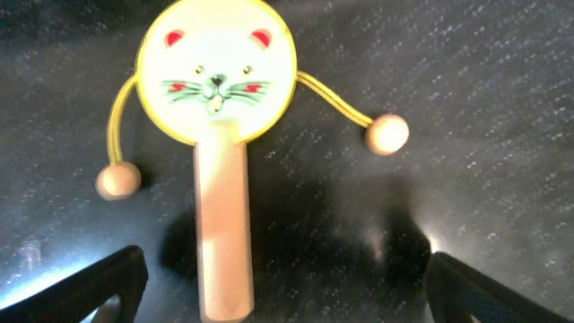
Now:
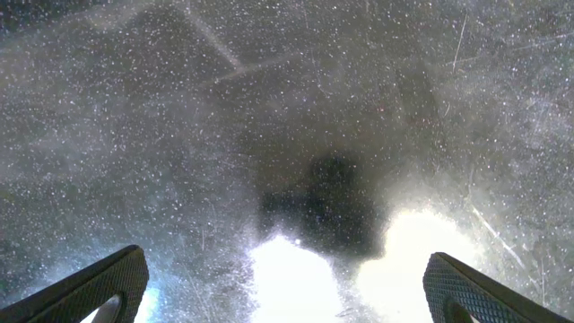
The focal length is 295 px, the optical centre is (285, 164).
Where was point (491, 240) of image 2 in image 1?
out of view
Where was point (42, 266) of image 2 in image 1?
out of view
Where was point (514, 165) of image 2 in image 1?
out of view
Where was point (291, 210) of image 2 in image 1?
out of view
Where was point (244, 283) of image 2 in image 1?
out of view
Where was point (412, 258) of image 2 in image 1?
out of view
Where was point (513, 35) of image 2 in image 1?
out of view
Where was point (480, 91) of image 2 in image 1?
out of view
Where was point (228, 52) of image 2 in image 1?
out of view
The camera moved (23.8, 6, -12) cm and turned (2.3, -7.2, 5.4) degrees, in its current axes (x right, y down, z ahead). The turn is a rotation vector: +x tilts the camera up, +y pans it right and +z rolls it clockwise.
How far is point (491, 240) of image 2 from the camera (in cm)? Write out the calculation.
Same point in image 1: out of view, so can't triangulate
Depth by eye ≈ 16.6 cm
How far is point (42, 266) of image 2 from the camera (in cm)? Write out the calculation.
Same point in image 1: out of view, so can't triangulate
Depth by eye ≈ 21.4 cm
